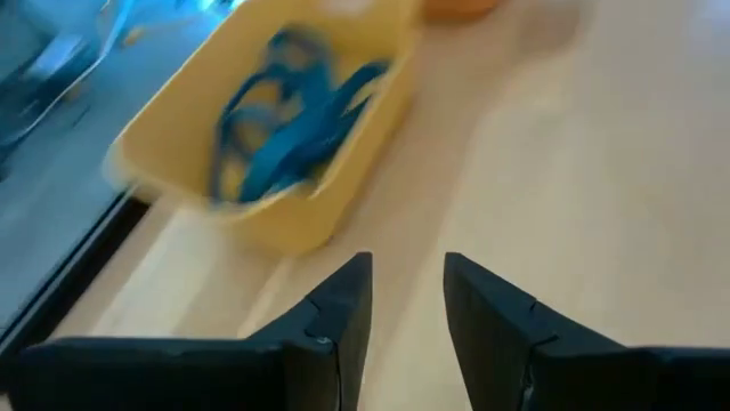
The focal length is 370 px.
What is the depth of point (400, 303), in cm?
21.3
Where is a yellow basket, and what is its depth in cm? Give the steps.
Location: (161, 153)
Edges: (195, 53), (377, 158)
Span in pixels = sqrt((377 - 195)^2 + (158 - 53)^2) = 210 px
Real span: about 15.2 cm
Distance from the camera = focal length * real span / span in pixels = 370 * 15.2 / 210 = 26.8 cm
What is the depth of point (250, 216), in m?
0.17
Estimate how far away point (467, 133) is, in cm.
26.5
